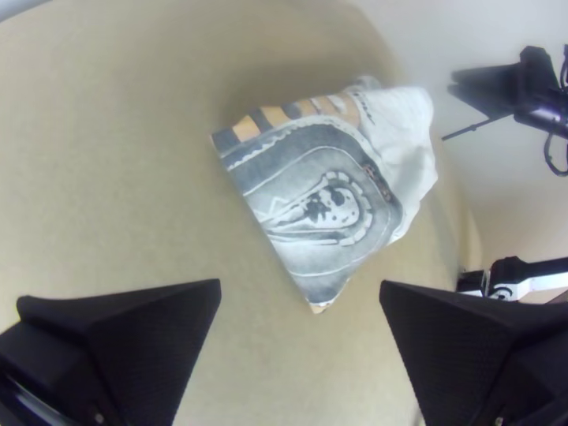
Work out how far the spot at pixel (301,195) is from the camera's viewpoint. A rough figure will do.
approx. 20 centimeters
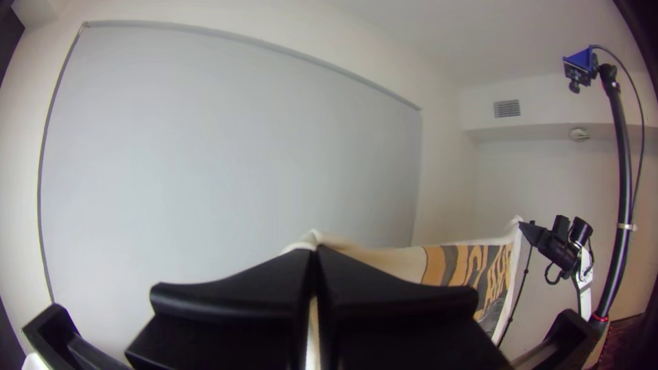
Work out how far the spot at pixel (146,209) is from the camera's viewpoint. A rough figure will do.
approx. 68 centimeters
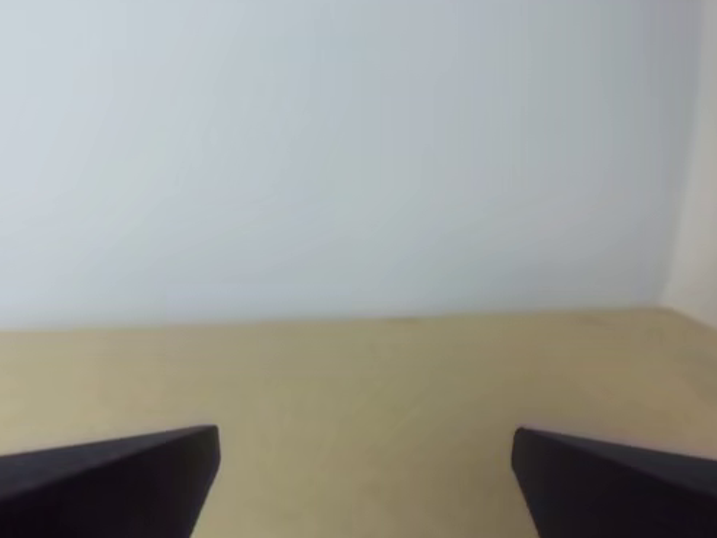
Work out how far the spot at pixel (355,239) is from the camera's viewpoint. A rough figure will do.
approx. 80 centimeters
